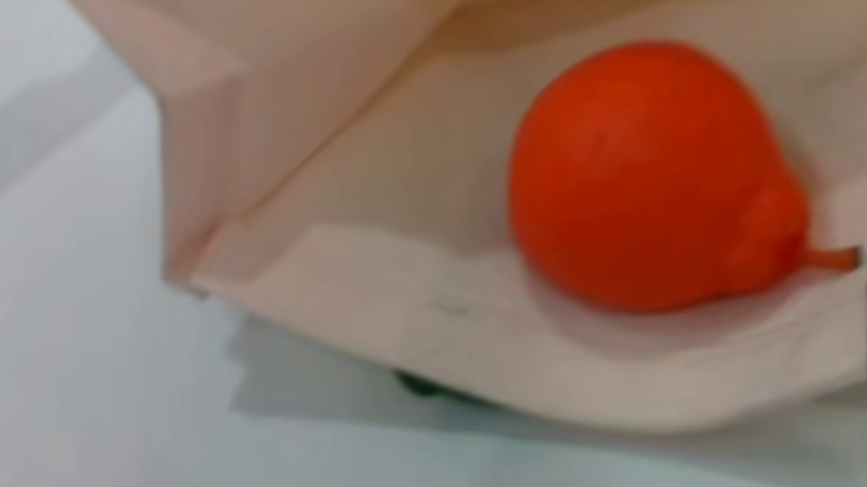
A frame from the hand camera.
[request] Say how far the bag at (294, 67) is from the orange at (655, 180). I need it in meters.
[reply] My estimate is 0.135 meters.
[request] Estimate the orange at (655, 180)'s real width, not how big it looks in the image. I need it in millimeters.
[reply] It's about 81 millimeters across.
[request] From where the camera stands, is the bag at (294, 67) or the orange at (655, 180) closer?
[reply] The orange is closer to the camera.
